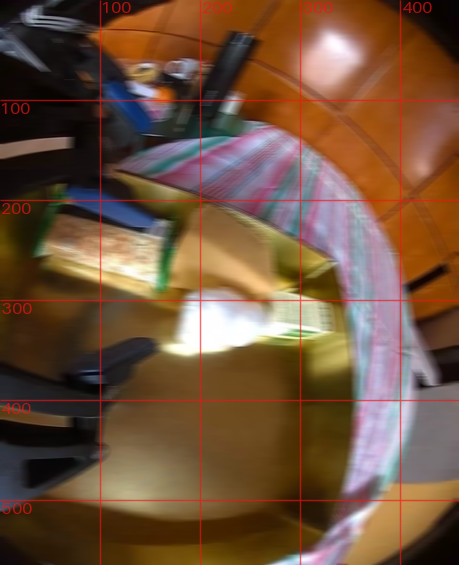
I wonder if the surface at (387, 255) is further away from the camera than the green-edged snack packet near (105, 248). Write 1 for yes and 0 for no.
1
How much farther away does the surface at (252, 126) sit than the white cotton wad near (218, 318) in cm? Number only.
27.8
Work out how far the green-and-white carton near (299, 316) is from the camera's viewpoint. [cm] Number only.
16.4
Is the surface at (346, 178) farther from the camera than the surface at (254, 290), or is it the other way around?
surface at (346, 178)
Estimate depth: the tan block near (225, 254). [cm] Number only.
13.3
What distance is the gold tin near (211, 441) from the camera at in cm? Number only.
12.4
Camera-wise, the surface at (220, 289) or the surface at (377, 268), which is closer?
surface at (220, 289)
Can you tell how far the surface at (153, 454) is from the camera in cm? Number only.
10.7
